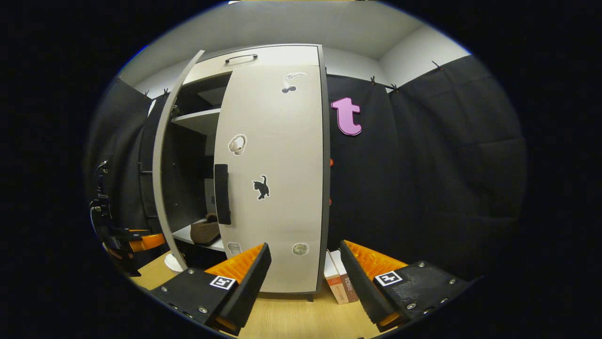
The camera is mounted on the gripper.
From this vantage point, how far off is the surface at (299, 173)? That's 315 millimeters.
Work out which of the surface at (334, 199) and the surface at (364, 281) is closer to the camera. The closer one is the surface at (364, 281).
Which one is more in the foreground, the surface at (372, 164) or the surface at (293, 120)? The surface at (293, 120), I think.
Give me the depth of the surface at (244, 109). 303 millimeters or so.
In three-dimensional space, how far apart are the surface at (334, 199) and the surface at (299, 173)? Approximately 680 millimeters.
